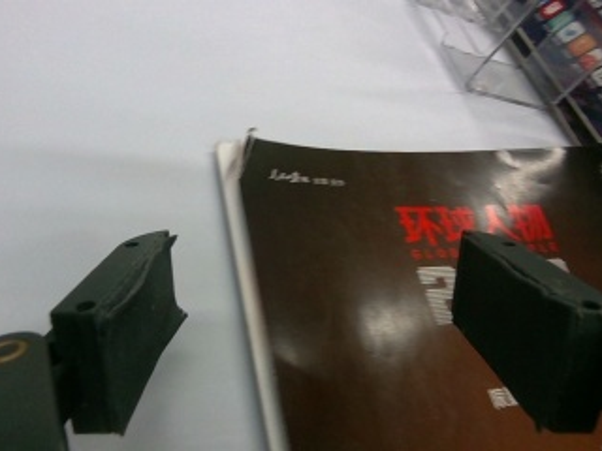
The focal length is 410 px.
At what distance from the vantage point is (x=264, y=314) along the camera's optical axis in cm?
12.3

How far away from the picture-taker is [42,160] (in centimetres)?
12.5

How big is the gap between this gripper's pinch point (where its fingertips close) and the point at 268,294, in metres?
0.023

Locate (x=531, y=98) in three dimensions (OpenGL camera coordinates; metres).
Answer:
(0.163, 0.090, -0.296)

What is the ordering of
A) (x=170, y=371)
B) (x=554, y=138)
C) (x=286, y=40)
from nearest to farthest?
(x=170, y=371), (x=286, y=40), (x=554, y=138)

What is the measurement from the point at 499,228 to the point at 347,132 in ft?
0.268

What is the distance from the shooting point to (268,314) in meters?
0.123

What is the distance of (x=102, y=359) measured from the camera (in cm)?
6.2

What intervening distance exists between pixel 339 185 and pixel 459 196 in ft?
0.206

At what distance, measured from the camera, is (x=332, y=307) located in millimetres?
133

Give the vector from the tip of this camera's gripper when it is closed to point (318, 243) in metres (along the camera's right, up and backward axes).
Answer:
(0.002, 0.001, -0.031)

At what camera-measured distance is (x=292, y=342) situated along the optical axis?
122mm

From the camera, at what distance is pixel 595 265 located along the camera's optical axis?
191mm

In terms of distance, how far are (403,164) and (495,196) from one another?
4.8 centimetres

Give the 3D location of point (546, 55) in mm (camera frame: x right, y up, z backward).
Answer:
(178, 123, -302)

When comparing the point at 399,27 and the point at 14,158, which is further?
the point at 399,27

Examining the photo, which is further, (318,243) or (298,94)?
(298,94)

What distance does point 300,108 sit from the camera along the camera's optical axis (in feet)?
0.629

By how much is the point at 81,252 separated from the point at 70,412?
2.48 inches

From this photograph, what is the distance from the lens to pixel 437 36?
30.1cm

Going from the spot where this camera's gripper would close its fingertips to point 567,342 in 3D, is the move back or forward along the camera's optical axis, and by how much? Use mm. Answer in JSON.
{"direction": "back", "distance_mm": 47}

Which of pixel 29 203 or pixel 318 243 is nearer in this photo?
pixel 29 203

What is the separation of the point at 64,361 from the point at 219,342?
0.059 metres

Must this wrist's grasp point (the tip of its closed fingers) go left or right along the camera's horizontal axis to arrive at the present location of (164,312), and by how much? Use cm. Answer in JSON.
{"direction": "left", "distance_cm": 3.4}

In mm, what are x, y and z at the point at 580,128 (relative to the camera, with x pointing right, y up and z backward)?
(188, 65, -282)

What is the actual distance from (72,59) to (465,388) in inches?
7.33

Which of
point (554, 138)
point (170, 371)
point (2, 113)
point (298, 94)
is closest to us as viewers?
point (170, 371)
